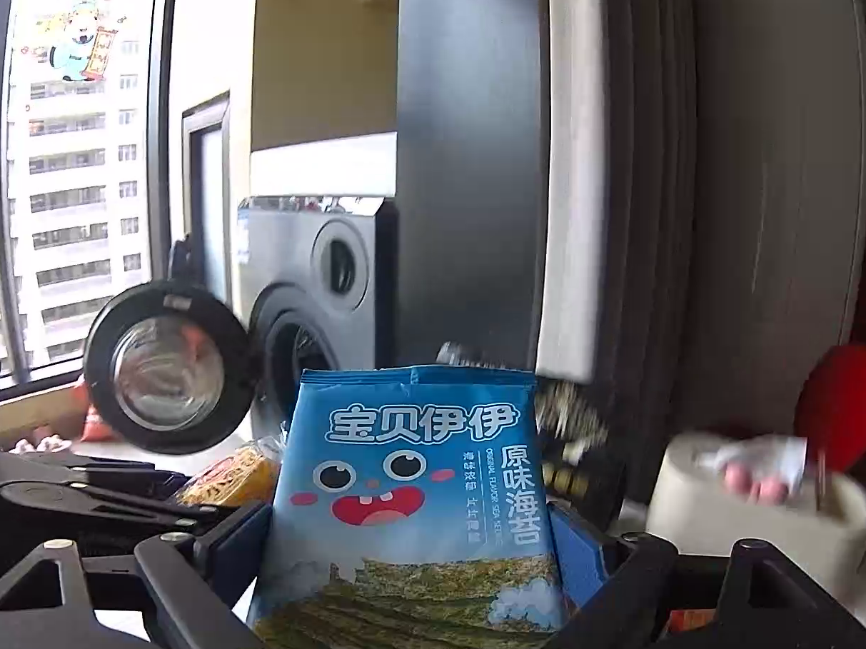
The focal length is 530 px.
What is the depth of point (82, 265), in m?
1.781
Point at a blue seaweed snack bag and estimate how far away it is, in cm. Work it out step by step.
Location: (408, 505)
Edge pixels: (273, 517), (545, 508)
Size in the image = √((545 - 273)² + (517 - 508)²) = 272 px
Actual size ≈ 7.1 cm
Depth = focal length · actual size / size in the image = 530 · 7.1 / 272 = 13.8 cm
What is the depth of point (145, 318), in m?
1.260
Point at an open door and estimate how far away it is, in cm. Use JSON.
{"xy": [166, 380], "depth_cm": 133.8}
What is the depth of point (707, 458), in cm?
46.5
